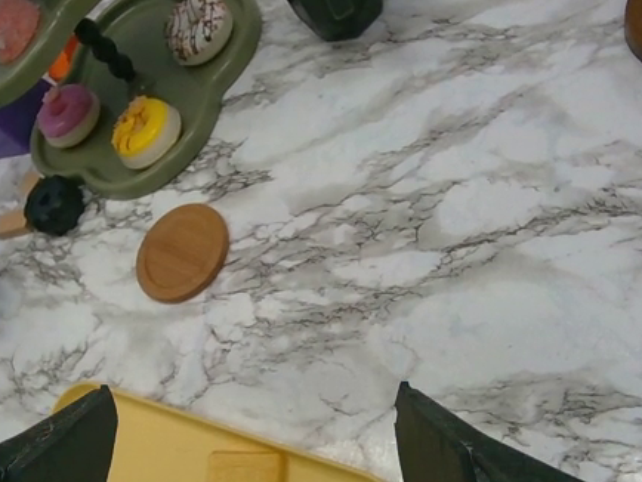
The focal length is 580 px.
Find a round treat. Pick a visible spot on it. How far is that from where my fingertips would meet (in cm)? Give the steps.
Where the fingertips would meet: at (253, 405), depth: about 14.9 cm
Round treat: at (200, 25), depth: about 53.8 cm
Ahead = object depth - fingertip depth = 53.8 - 14.9 = 38.9 cm
Right of the fingertips: about -6.6 cm
Down from the fingertips: about -30.2 cm
Total distance = sqrt(ahead^2 + right^2 + down^2) = sqrt(38.9^2 + (-6.6)^2 + (-30.2)^2) = 49.7 cm
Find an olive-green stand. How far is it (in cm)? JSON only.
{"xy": [133, 21], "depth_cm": 63.9}
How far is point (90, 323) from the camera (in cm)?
51.5
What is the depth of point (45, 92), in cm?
66.6
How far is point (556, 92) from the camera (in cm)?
38.5
